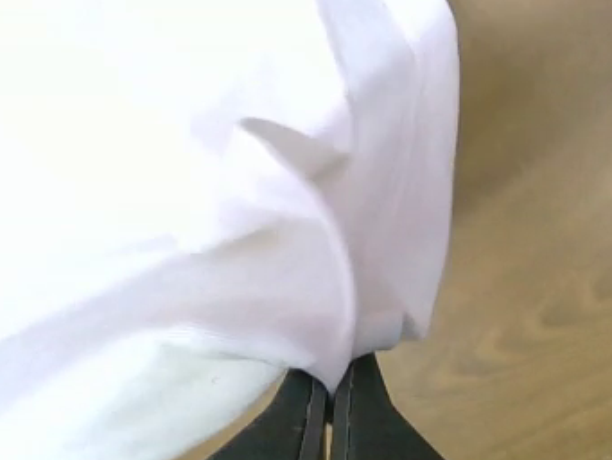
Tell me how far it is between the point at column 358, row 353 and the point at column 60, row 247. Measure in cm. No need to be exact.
18cm
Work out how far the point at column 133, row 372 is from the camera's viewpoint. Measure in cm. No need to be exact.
27cm
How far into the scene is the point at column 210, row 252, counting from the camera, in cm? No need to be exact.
25cm
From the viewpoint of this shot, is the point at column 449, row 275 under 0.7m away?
Yes
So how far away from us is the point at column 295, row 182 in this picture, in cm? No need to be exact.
24cm
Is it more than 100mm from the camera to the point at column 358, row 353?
Yes
